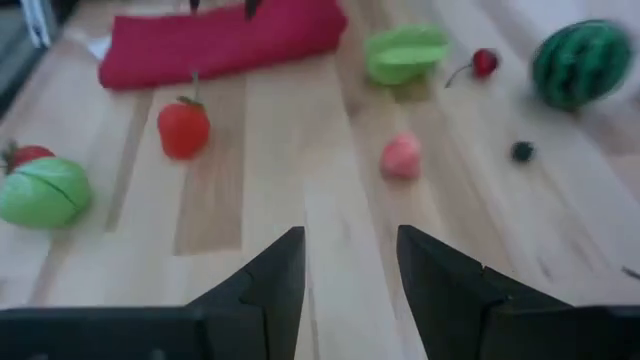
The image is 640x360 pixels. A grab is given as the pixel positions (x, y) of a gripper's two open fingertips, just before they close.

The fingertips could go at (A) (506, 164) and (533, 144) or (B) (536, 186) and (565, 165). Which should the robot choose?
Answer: A

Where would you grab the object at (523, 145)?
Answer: [[503, 177], [534, 133]]

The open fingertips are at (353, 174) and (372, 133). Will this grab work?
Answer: No

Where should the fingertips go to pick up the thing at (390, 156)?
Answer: [[367, 157], [434, 170]]

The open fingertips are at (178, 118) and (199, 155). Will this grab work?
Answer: Yes

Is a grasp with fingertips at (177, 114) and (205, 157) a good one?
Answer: Yes

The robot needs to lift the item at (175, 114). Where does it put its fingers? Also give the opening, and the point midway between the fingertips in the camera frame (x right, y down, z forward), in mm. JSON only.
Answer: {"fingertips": [[149, 163], [213, 105]], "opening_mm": 74, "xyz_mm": [-113, -41, 266]}

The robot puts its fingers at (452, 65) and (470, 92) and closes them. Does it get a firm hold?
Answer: No

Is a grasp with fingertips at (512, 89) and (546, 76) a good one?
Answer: No

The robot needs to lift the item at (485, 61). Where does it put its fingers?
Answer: [[457, 62], [508, 74]]

